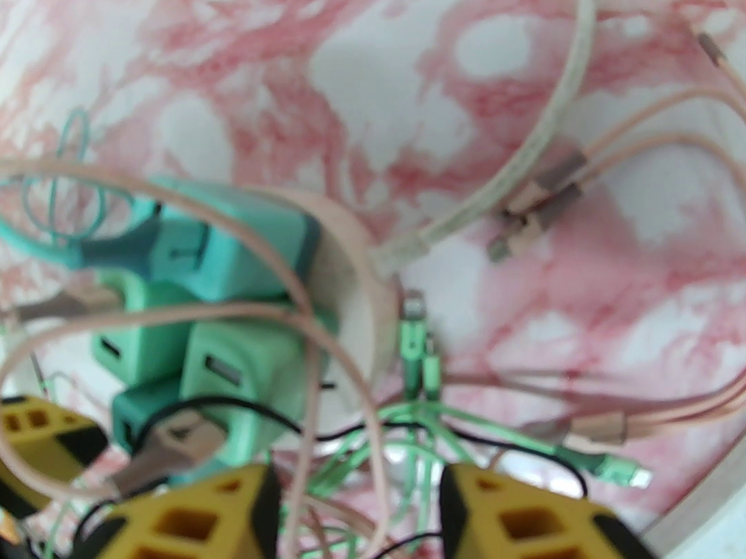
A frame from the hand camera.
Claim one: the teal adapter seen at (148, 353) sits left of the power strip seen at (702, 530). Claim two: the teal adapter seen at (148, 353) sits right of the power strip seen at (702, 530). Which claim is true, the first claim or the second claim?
The first claim.
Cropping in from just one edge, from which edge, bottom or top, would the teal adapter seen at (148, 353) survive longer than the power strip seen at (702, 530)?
Bottom.
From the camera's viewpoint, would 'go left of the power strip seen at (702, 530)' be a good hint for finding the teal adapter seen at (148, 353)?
Yes.
